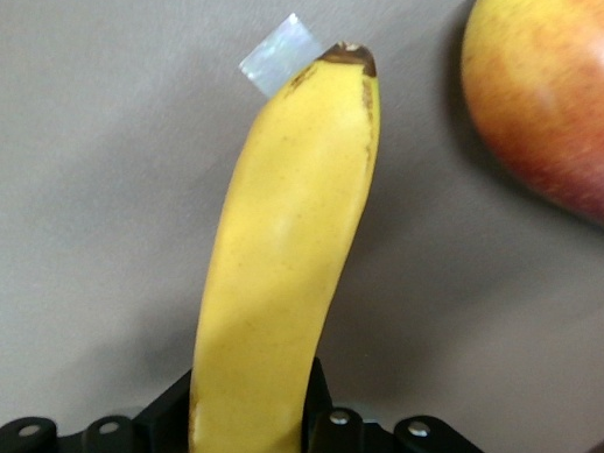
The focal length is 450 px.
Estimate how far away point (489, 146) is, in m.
0.14
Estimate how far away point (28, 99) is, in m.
0.15
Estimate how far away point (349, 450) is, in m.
0.10
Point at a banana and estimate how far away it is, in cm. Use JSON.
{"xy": [296, 196], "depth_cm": 10.7}
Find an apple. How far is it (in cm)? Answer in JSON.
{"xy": [557, 49], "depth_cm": 10.6}
